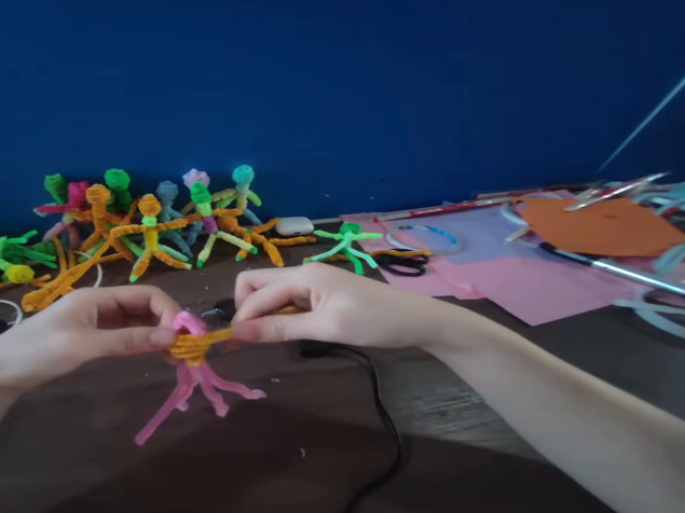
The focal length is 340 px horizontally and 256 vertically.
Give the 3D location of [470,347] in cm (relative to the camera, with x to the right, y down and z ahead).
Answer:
(6.0, 6.2, 20.6)

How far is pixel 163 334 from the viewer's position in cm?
16.0

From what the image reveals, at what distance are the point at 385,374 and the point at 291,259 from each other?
21.3cm

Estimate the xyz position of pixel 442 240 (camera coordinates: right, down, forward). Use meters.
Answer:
(0.123, -0.028, 0.538)

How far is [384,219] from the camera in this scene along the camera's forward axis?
0.576 meters

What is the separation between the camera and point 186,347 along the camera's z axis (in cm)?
16.4

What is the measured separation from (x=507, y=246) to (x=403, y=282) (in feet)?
0.564

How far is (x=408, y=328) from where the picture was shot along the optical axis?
19.0 centimetres

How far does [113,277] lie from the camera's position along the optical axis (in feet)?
1.177

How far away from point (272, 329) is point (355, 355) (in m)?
0.169

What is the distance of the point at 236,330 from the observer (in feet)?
0.587

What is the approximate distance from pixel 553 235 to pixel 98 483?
59.7 centimetres

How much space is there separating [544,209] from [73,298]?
0.609 meters

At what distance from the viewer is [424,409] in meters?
0.299

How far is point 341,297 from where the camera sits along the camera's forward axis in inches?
7.52

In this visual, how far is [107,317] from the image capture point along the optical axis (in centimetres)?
16.4

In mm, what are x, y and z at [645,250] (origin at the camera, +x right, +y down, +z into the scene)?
(334, -7, 563)
